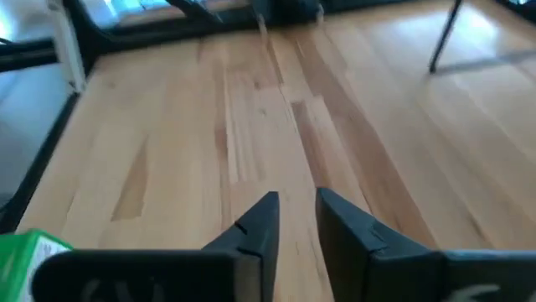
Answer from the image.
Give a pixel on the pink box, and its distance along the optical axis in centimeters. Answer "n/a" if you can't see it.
n/a
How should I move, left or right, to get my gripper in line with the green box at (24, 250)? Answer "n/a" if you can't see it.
left
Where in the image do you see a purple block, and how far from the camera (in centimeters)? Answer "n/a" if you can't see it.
n/a
